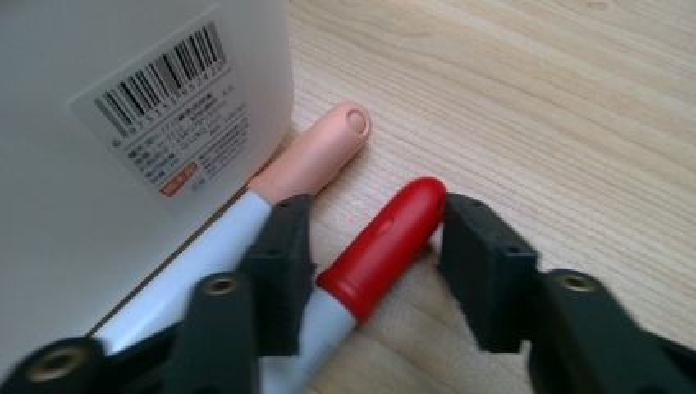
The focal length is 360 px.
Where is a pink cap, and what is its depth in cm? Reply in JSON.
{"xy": [317, 155], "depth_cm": 10.8}
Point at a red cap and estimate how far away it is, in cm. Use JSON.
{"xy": [386, 235], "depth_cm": 8.7}
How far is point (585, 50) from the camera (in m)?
0.15
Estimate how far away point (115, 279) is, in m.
0.08
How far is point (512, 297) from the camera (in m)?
0.07
